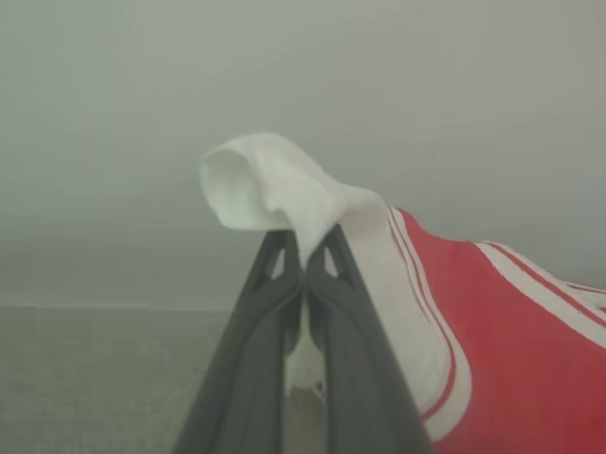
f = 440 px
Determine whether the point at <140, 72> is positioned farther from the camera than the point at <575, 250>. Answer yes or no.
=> No
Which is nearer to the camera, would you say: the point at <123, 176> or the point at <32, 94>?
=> point at <32, 94>
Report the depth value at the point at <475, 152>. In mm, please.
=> 308
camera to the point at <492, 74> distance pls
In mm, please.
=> 268
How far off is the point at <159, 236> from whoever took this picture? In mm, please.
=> 347
